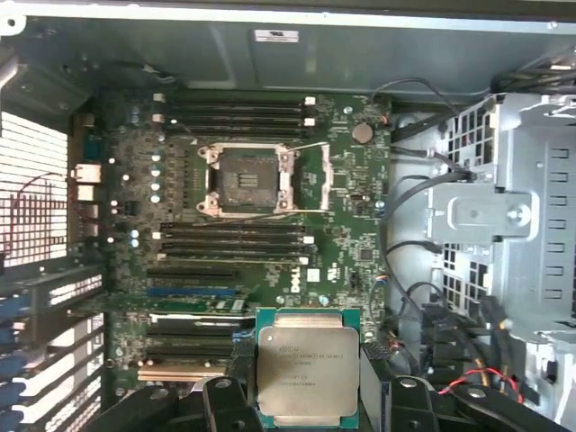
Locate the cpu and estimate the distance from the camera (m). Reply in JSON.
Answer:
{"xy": [306, 364], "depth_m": 0.148}

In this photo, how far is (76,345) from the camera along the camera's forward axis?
0.31 metres

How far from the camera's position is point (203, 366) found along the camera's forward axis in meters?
0.36

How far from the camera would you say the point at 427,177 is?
0.38 metres

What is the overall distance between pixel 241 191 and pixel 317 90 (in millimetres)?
127

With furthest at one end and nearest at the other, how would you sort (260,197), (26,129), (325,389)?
1. (260,197)
2. (26,129)
3. (325,389)

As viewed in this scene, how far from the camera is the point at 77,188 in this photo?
336 millimetres

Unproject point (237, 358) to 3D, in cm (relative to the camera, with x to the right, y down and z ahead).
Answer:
(-1.9, 5.2, 13.4)

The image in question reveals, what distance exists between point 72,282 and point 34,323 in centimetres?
5.3

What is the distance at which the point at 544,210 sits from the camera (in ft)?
0.94

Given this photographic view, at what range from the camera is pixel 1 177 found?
0.819 feet

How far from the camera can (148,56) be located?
29.4 cm

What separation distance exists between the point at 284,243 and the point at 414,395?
27.0 centimetres

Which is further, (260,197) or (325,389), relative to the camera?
(260,197)

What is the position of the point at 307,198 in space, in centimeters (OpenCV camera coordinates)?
(2.0, -2.3, 36.7)

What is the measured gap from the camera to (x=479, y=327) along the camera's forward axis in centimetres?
29.7

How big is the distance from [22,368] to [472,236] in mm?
356

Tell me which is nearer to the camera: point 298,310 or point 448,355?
point 298,310
